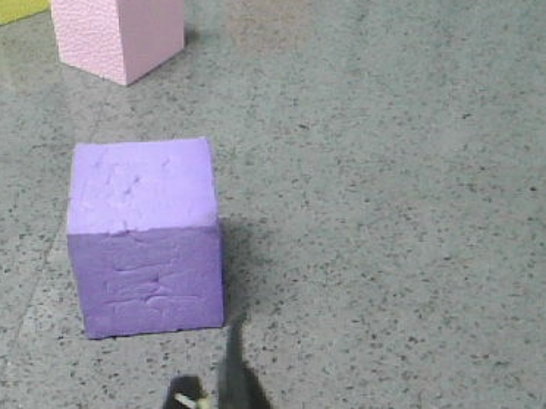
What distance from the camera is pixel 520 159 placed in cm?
40.2

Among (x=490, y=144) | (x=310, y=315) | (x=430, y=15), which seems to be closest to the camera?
(x=310, y=315)

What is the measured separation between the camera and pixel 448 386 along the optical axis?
11.22 inches

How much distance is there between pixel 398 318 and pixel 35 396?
153 millimetres

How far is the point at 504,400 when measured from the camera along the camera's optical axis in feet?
0.922

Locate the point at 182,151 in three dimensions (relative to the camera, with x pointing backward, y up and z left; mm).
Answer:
(-304, 22, 38)

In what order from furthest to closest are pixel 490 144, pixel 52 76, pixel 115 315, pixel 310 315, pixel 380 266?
pixel 52 76 → pixel 490 144 → pixel 380 266 → pixel 310 315 → pixel 115 315

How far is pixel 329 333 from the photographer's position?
0.304 meters

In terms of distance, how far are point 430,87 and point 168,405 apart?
15.45 inches

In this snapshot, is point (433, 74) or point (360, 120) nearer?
point (360, 120)

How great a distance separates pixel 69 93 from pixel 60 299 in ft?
0.604

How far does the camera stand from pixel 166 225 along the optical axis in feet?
0.879

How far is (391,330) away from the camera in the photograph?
306 millimetres

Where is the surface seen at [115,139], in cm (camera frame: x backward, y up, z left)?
(-41.5, 3.8, 9.2)

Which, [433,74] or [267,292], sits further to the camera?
[433,74]

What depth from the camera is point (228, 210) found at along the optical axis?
366mm

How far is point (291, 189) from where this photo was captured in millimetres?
380

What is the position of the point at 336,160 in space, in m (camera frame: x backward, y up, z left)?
(-0.400, 0.024, -0.034)

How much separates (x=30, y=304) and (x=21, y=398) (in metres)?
0.051

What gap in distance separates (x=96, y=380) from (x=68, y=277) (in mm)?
62

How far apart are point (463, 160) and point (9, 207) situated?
0.241 meters

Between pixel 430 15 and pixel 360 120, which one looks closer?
pixel 360 120

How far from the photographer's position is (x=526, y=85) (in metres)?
0.461
